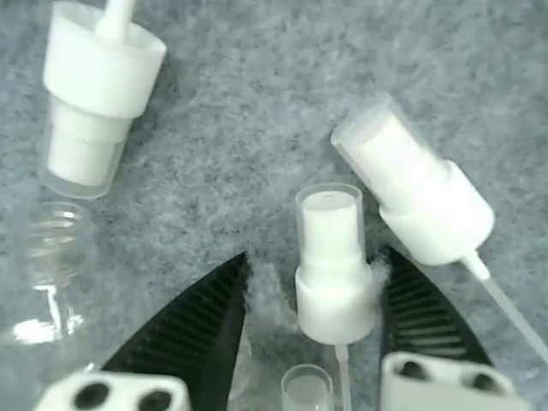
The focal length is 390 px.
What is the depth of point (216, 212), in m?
0.11
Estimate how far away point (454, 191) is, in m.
0.09
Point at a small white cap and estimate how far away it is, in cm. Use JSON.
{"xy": [334, 282], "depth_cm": 10.2}
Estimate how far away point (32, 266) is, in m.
0.12
